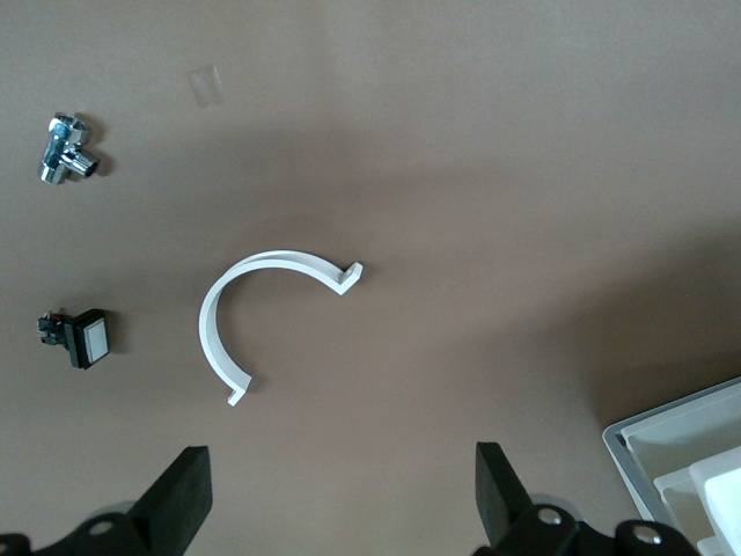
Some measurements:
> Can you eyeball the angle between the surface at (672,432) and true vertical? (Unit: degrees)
80
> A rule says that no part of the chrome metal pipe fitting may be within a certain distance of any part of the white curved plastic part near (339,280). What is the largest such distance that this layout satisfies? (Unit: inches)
5.2
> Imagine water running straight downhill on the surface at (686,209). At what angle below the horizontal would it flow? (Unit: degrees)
0
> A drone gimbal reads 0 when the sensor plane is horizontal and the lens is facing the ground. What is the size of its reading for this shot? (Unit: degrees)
23
